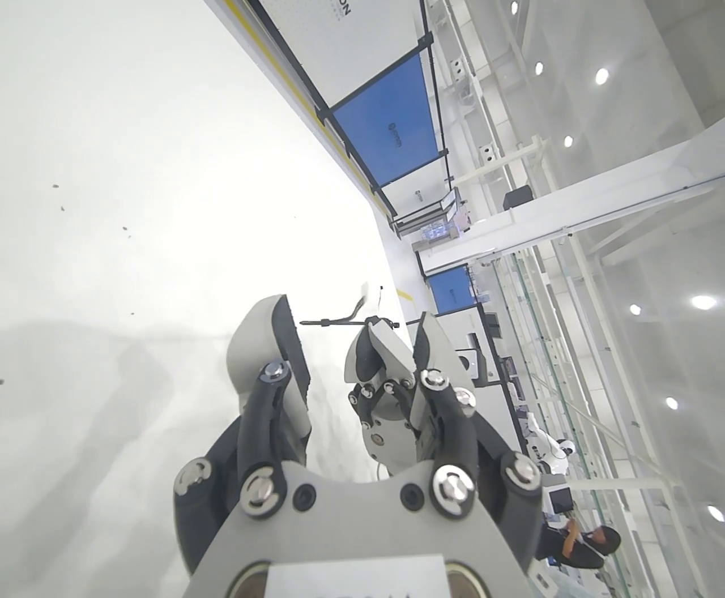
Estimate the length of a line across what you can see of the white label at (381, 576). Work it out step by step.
Physical size ≈ 3.3 cm
Edges: (268, 576), (446, 576)
Size in the image = 446 - 268 = 178 px
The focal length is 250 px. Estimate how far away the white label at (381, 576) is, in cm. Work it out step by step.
Depth = focal length × physical size / size in the image = 250 × 3.3 / 178 = 4.6 cm
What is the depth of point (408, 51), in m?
1.61
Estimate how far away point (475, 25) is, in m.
3.99
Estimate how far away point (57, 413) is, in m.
0.10
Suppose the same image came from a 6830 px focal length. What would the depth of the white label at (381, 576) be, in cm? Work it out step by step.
Depth = focal length × physical size / size in the image = 6830 × 3.3 / 178 = 126.6 cm
